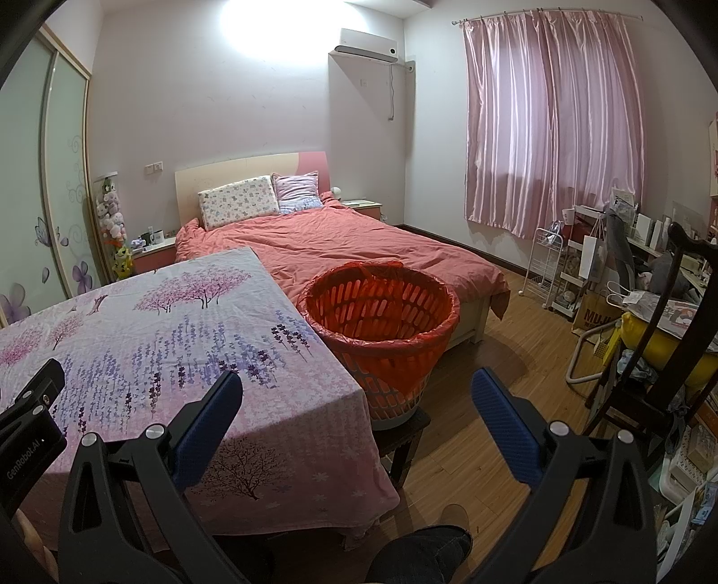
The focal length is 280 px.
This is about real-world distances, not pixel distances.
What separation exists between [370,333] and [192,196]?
82.78 inches

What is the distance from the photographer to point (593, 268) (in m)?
1.274

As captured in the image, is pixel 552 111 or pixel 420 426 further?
pixel 552 111

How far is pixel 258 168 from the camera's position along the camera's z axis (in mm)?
2139

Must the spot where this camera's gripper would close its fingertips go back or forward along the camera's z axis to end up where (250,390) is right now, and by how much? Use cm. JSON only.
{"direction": "forward", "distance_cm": 12.8}

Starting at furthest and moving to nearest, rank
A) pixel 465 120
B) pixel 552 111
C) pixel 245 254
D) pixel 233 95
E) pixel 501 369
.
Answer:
pixel 465 120 → pixel 233 95 → pixel 552 111 → pixel 501 369 → pixel 245 254

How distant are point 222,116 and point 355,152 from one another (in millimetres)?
1419

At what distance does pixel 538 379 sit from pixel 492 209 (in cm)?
169.3

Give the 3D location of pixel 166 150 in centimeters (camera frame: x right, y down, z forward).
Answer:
(-161.1, -119.0, 166.8)

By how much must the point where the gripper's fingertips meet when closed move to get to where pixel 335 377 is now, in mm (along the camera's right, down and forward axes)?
(-26, 51, 151)

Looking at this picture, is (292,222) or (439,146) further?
(439,146)

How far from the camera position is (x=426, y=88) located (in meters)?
2.403

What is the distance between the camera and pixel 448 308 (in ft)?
1.459

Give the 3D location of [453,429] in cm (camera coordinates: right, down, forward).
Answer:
(35.4, 51.6, 91.4)

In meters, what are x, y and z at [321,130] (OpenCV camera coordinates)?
(-0.368, -1.592, 2.364)

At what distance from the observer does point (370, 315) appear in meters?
0.595

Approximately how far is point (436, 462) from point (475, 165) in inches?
96.29

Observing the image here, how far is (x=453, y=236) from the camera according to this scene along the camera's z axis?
2.819 m

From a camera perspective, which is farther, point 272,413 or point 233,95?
point 233,95

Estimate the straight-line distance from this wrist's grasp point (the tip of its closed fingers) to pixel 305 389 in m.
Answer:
0.157

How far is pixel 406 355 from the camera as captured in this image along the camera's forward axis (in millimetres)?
344

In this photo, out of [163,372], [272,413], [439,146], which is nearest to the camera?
[272,413]

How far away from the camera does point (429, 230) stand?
3.068m

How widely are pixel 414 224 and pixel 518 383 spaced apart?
247.7 cm

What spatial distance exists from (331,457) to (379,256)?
112.5 centimetres

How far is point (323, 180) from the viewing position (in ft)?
8.167

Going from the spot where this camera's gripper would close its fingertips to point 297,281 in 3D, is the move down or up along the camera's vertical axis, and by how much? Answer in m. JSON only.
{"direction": "up", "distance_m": 0.081}
